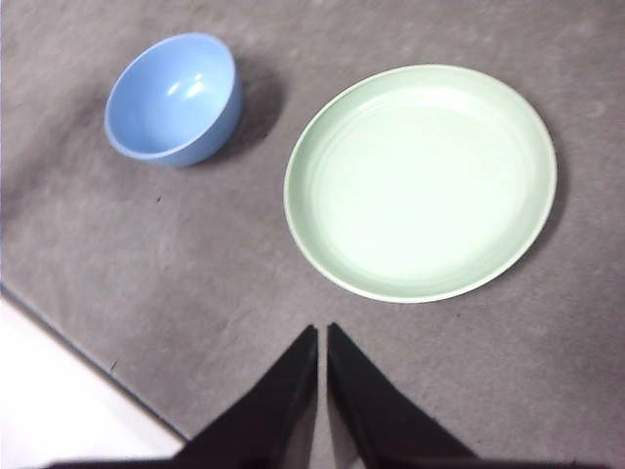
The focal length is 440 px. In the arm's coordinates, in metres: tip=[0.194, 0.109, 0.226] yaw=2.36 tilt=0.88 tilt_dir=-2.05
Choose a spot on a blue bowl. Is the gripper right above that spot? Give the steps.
Blue bowl: at (174, 105)
Where the gripper would land: (422, 405)
Offset right in the picture ≈ -0.224 m
Offset up in the picture ≈ 0.294 m
Picture right, in the arm's axes = (cos(yaw), sin(yaw)) = (cos(2.36), sin(2.36)) = (-0.710, 0.704)
Picture up, in the arm's axes = (-sin(yaw), cos(yaw)) = (-0.704, -0.710)
Move = offset right × picture right + offset up × picture up = -0.224 × (-0.710, 0.704) + 0.294 × (-0.704, -0.710) = (-0.048, -0.366) m
New position = tip + move = (0.194, 0.109) + (-0.048, -0.366) = (0.146, -0.257) m
Length of the move = √((-0.048)² + (-0.366)²) = 0.369 m
Lined up (within 0.02 m)? 0.369 ≥ 0.02, so no
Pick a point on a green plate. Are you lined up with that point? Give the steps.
Green plate: at (420, 180)
Where the gripper would land: (422, 405)
Offset right in the picture ≈ 0.015 m
Offset up in the picture ≈ 0.170 m
Picture right, in the arm's axes = (cos(yaw), sin(yaw)) = (cos(2.36), sin(2.36)) = (-0.710, 0.704)
Picture up, in the arm's axes = (-sin(yaw), cos(yaw)) = (-0.704, -0.710)
Move = offset right × picture right + offset up × picture up = 0.015 × (-0.710, 0.704) + 0.170 × (-0.704, -0.710) = (-0.130, -0.110) m
New position = tip + move = (0.194, 0.109) + (-0.130, -0.110) = (0.064, -0.001) m
Length of the move = √((-0.130)² + (-0.110)²) = 0.170 m
Lined up (within 0.02 m)? 0.170 ≥ 0.02, so no
